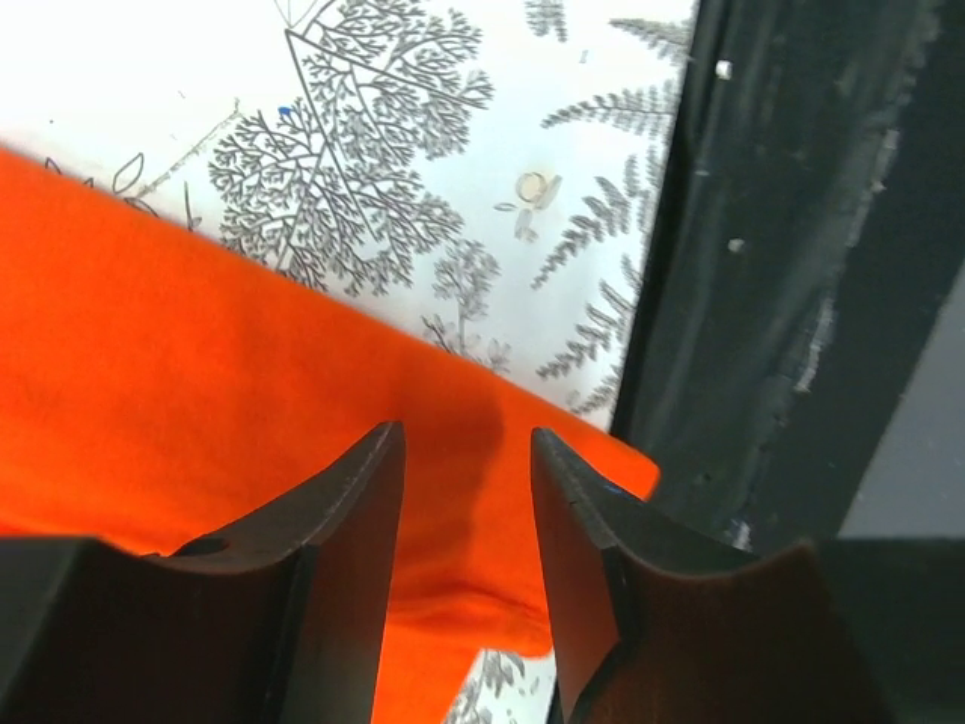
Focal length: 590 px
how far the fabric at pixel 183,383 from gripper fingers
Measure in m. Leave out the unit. 0.070
